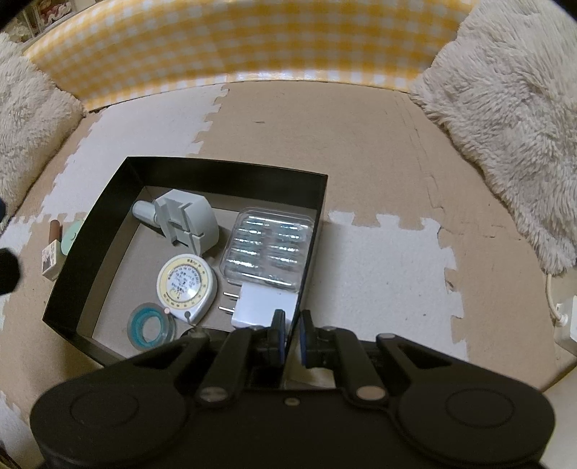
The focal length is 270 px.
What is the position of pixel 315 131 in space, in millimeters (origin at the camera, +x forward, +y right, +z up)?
(322, 25, 152)

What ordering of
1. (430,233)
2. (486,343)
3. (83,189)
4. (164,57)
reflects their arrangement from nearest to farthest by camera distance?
(486,343), (430,233), (83,189), (164,57)

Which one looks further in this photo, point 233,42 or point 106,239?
point 233,42

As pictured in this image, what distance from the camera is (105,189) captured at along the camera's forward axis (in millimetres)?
198

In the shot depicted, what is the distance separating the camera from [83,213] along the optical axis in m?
0.277

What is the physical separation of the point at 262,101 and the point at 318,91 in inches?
3.56

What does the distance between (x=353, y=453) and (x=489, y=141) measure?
1.146 feet

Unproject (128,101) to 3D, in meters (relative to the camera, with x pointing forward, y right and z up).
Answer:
(0.410, -0.343, 0.303)

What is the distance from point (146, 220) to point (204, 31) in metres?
0.314

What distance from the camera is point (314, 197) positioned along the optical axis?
21.7 centimetres

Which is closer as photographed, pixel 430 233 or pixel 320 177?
pixel 320 177

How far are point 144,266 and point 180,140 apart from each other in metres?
0.192

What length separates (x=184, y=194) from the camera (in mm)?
210

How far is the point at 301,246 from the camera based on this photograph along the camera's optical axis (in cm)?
23.0

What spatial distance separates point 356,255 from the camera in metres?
0.239

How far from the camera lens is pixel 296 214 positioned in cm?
23.9

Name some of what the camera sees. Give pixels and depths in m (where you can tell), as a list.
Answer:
- white plug adapter (263, 307): 0.191 m
- small wooden stamp (52, 258)
- clear plastic case (267, 249)
- black open box (317, 202)
- round white tape measure (186, 285): 0.206 m
- teal ring (148, 327)

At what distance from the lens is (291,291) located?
7.75 inches
